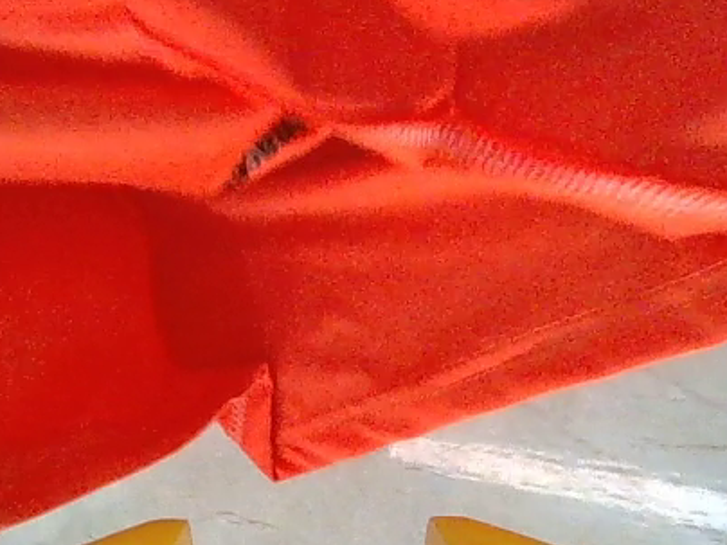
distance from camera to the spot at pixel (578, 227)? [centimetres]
18.5
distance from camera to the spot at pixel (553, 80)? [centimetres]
16.6
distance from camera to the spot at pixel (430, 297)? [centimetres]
20.9
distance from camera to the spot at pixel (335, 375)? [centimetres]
23.3
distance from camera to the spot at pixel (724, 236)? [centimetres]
16.7
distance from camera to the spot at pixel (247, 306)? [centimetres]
24.3
